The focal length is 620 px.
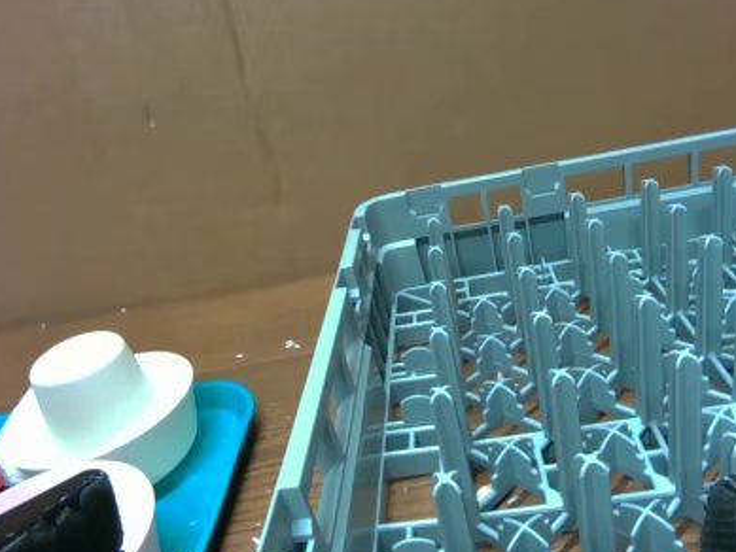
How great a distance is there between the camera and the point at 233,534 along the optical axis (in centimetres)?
34.7

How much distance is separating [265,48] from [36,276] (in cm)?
36.2

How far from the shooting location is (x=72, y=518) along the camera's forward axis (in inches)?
3.34

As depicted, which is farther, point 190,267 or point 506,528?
point 190,267

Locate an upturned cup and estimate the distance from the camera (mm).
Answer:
[103,407], 381 mm

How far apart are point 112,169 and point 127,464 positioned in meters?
0.350

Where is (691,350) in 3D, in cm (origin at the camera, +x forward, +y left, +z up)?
(37.8, -20.7, -4.8)

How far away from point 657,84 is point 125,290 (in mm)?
576

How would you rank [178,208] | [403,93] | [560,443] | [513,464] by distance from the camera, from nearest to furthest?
1. [560,443]
2. [513,464]
3. [403,93]
4. [178,208]

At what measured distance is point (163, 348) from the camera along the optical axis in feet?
1.917

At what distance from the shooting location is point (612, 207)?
479 mm

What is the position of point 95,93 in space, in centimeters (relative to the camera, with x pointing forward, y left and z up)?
(58.8, 25.3, 17.0)

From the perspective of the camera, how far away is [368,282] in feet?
1.417

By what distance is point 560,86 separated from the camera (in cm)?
54.7

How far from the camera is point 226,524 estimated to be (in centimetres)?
35.5

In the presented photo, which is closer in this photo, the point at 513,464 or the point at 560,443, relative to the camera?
the point at 560,443

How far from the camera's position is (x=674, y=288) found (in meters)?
0.407

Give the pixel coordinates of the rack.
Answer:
(663,414)

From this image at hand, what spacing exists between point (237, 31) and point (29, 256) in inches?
13.28
